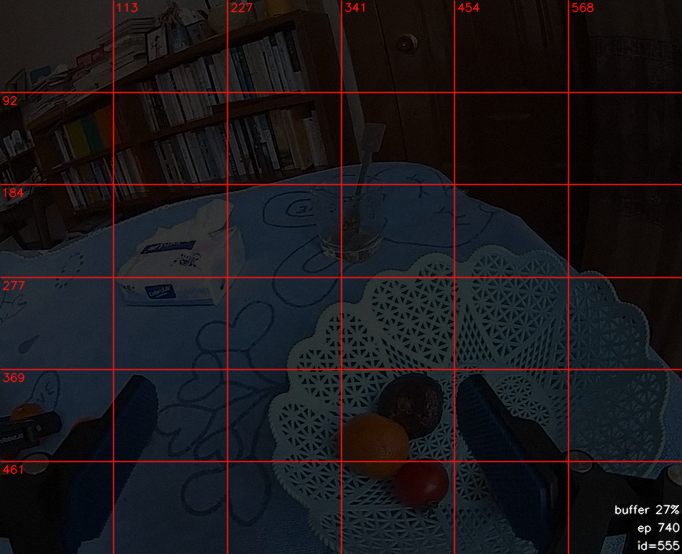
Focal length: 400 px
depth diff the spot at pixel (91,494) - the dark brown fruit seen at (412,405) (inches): -6.0
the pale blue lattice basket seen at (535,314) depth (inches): 9.8
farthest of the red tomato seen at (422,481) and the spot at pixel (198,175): spot at pixel (198,175)
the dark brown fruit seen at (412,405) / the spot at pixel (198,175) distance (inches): 57.7
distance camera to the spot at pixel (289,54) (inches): 44.0
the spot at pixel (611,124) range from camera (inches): 32.1
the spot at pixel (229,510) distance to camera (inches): 8.0
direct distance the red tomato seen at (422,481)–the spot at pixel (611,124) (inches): 41.4
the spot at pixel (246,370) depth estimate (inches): 11.9
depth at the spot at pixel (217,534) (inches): 7.4
